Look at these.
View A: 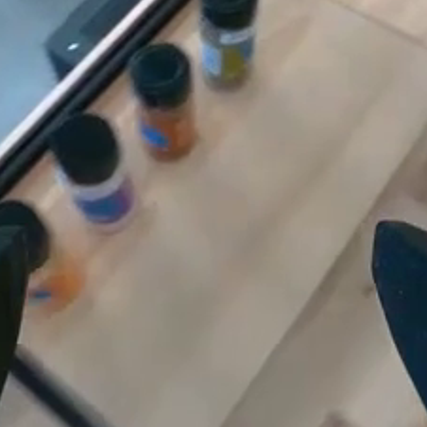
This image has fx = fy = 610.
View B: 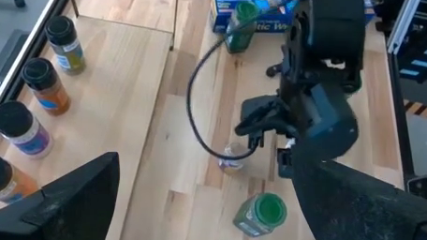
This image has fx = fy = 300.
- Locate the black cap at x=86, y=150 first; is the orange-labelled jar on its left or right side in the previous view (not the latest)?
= right
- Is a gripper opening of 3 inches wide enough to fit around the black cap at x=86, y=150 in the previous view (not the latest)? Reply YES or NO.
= YES
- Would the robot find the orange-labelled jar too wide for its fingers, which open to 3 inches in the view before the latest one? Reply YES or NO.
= NO
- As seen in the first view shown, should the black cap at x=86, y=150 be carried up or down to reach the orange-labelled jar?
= up
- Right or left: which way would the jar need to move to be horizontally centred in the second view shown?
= right
